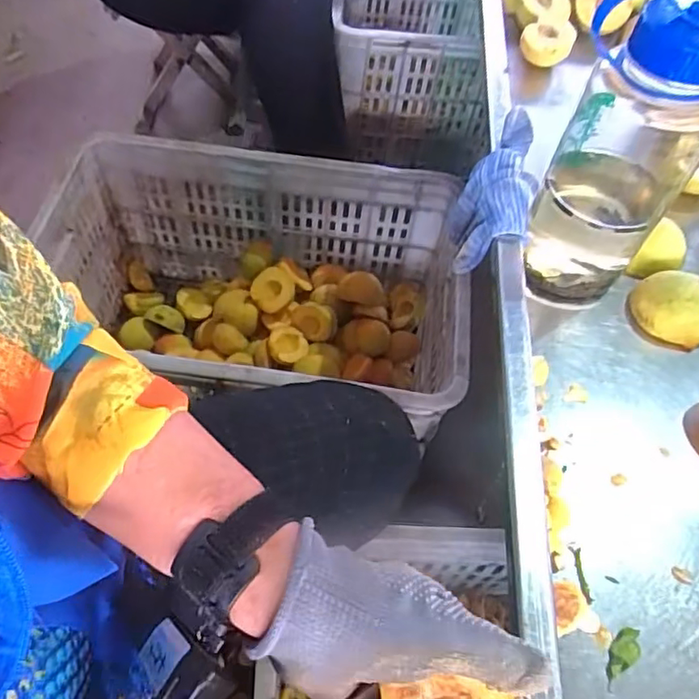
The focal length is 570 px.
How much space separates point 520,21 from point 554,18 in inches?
2.20

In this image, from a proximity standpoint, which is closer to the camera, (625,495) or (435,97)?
(625,495)

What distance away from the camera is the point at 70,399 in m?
0.262

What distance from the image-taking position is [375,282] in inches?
32.95

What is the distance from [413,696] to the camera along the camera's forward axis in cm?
25.0

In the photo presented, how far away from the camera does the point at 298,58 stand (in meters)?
1.066

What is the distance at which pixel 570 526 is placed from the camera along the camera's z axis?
396mm

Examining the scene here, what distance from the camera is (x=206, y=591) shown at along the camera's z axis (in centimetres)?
24.3

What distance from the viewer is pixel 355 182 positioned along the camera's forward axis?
797mm

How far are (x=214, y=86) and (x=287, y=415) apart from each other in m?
1.002

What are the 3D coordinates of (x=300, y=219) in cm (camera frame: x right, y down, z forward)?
(-7.4, -18.8, 85.5)

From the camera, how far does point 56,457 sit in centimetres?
25.9

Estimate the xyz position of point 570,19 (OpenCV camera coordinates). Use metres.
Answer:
(0.252, -0.377, 0.716)

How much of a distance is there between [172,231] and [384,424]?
60.6cm

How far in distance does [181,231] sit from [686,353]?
0.709 meters

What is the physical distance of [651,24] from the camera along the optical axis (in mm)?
364

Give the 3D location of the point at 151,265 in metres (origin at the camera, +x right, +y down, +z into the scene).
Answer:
(-0.340, -0.142, 0.977)

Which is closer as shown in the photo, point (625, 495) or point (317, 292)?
point (625, 495)

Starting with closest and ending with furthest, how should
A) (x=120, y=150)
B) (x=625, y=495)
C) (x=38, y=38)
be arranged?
(x=625, y=495) → (x=120, y=150) → (x=38, y=38)

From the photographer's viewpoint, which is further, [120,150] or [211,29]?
[211,29]

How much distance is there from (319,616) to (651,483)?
0.966ft

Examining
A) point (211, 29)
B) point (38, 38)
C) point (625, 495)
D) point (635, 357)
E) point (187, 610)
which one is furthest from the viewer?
point (38, 38)

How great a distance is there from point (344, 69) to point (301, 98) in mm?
122
